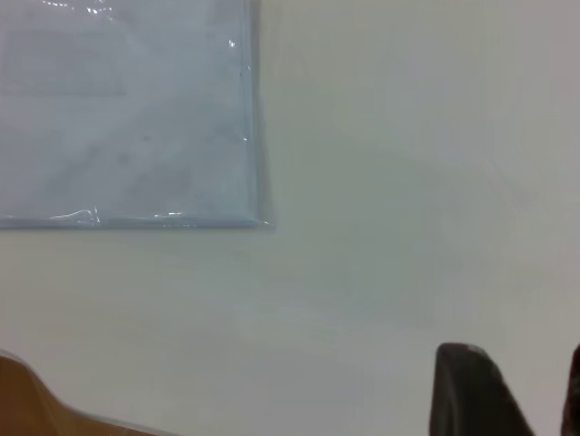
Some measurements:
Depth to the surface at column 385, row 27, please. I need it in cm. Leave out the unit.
59.0
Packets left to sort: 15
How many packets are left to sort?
15 packets
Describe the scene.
A flat, shiny plastic packet lies on a pale surface at the upper left. Dark gripper fingers show at the lower right, and a brown area with a curved edge is at the lower left.
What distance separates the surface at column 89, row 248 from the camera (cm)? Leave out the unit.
46.9
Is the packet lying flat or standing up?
It is lying flat on the pale surface.
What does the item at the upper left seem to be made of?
Its outside seems to be clear, shiny plastic.
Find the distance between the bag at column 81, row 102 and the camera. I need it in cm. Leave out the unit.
51.5
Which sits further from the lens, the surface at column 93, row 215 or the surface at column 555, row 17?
surface at column 555, row 17
